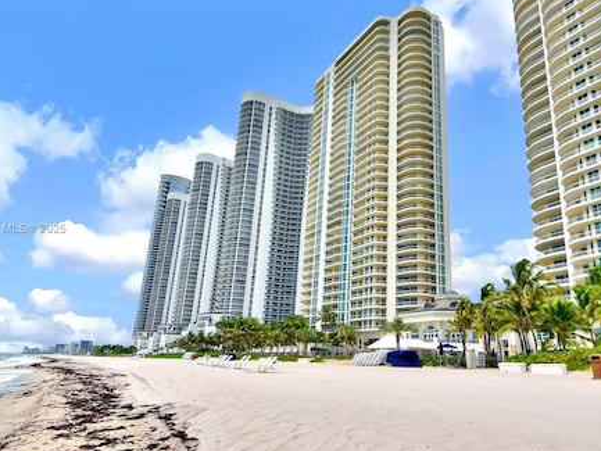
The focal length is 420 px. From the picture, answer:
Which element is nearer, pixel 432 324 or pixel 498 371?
pixel 498 371

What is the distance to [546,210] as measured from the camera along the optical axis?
56.0m

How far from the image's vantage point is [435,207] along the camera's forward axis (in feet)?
255

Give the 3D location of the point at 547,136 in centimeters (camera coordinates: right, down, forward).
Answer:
(3599, -1286, 5844)

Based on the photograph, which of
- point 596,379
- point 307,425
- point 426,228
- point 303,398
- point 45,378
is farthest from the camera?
point 426,228

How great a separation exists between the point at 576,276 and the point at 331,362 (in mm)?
32126

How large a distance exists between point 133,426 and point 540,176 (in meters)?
64.9

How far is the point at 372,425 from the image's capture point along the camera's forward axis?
23.4 feet

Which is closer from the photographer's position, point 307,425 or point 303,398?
point 307,425

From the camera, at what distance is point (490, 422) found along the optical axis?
7.16 metres

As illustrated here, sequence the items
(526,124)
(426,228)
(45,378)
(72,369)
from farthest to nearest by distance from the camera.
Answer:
(426,228) > (526,124) > (72,369) > (45,378)

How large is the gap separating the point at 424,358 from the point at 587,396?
31.9 m

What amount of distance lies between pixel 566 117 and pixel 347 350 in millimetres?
49444

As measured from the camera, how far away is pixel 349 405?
983 cm

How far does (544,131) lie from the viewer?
61146mm

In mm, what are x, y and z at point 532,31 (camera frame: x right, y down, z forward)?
(36849, -30743, 64111)

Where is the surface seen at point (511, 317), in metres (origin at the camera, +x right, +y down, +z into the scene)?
(17.78, 7.72, 33.86)

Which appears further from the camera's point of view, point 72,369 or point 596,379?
point 72,369

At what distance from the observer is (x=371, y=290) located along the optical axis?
75770 millimetres

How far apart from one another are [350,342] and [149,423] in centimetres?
6202

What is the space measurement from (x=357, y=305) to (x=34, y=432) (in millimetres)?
69785

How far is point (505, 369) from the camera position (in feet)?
94.5

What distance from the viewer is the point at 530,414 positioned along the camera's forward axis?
26.5 feet
